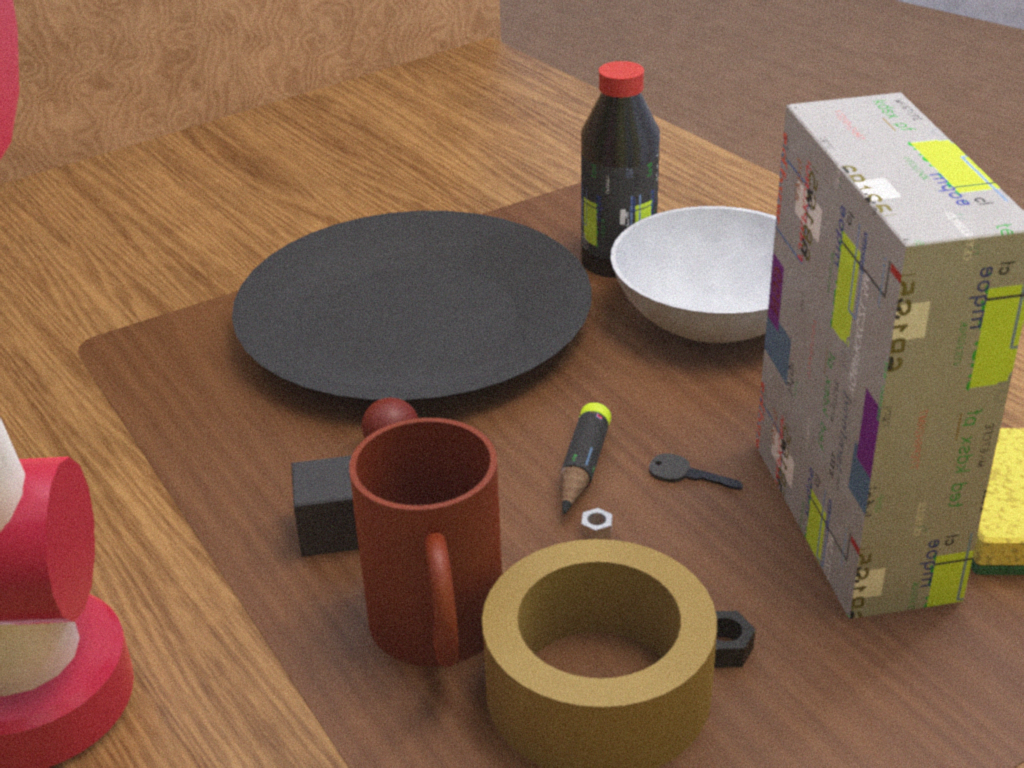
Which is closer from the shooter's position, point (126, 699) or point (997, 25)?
point (126, 699)

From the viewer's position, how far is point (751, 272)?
37.95 inches

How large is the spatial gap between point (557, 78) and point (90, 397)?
0.585m

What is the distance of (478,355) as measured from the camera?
904 mm

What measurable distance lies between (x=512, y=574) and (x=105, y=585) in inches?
9.10

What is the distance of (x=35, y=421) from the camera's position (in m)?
0.868

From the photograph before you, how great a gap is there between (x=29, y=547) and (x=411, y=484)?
0.640 feet

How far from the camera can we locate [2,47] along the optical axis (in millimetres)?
336

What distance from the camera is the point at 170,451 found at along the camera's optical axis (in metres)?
0.837

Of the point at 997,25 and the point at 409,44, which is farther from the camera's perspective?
the point at 997,25

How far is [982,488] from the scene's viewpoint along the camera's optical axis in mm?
668

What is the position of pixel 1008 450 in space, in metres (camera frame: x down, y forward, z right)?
(0.037, 0.772, 0.277)

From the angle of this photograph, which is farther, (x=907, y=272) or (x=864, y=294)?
(x=864, y=294)

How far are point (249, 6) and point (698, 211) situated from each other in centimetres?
47.6

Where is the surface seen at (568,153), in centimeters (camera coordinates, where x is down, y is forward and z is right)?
(-19.3, 115.7, 4.7)

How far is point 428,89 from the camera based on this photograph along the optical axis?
127.5cm

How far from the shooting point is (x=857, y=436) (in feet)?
2.166
